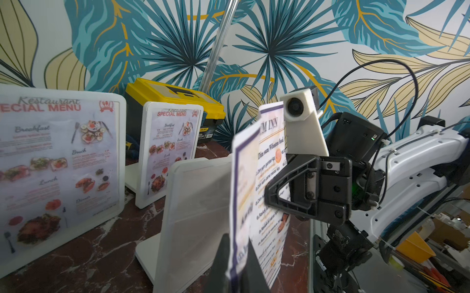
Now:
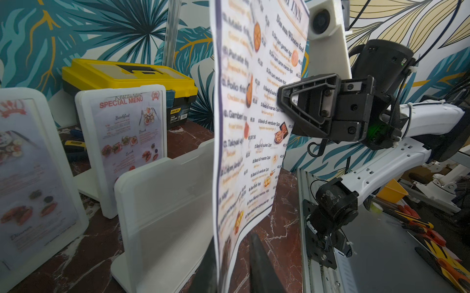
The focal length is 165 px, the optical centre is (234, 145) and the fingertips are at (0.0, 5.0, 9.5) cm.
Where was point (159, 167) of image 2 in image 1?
[201, 162]
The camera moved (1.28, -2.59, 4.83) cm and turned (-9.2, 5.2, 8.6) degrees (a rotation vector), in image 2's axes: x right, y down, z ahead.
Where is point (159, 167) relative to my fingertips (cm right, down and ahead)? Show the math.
In image 1: (201, 162)
Lens distortion: small
With the camera's turn undone = (201, 162) rotated by (9.2, -5.2, -8.6) degrees = (186, 142)
Parallax in x = 186 − 159 = 27 px
Pixels from centre = 186 − 234 = -48 px
Depth = (focal length × move right − pixels from centre × move ahead) ÷ parallax = (165 × 1.28 − (-48) × 4.83) ÷ 27 = (211.2 − (-231.84)) ÷ 27 = 443.04 ÷ 27 = 16.4 cm
Right of the camera ≈ -7.5 cm
Down from the camera ≈ 2.0 cm
Offset = (right, down, depth) − fingertips = (-7.5, 2.0, 16.4) − (0.0, 5.0, 9.5) = (-7.5, -3.0, 6.9) cm
Between the fingers? no
